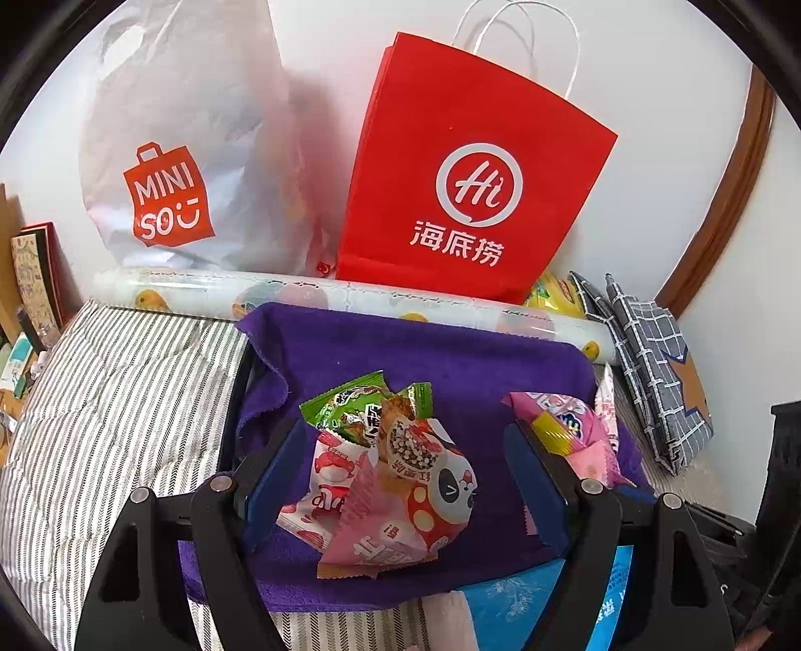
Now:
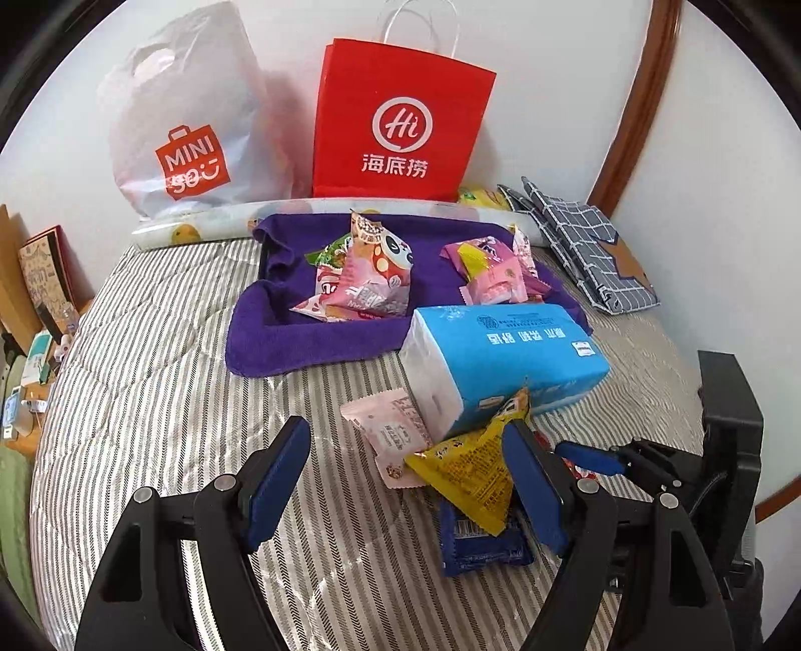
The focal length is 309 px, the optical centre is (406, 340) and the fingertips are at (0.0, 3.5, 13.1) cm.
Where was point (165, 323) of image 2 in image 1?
[107, 457]
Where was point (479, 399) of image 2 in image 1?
out of view
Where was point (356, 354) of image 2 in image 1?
[361, 607]
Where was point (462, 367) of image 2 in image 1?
out of view
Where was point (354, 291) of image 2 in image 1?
[369, 551]
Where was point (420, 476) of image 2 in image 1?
out of view
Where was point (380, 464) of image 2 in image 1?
out of view
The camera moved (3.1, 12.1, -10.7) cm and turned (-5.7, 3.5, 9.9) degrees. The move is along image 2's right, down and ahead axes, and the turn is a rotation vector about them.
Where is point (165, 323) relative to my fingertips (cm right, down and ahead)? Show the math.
Match in image 1: (107, 457)
Lens distortion: too large to triangulate
Estimated depth ≈ 22.9 cm
Right of the camera ≈ -23.1 cm
Down from the camera ≈ -1.6 cm
Offset = (right, down, depth) − fingertips = (-23.1, -1.6, 22.9) − (0.0, 3.5, 13.1) = (-23.1, -5.1, 9.8) cm
If I closed now, would that point be between the fingertips? no
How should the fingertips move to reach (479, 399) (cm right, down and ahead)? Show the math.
Match in image 1: out of view, so can't triangulate
Estimated depth ≈ 17.3 cm
Right of the camera ≈ 4.3 cm
Down from the camera ≈ 3.4 cm
Offset = (right, down, depth) − fingertips = (4.3, 3.4, 17.3) − (0.0, 3.5, 13.1) = (4.3, -0.1, 4.2) cm
If I closed now, would that point be between the fingertips? no
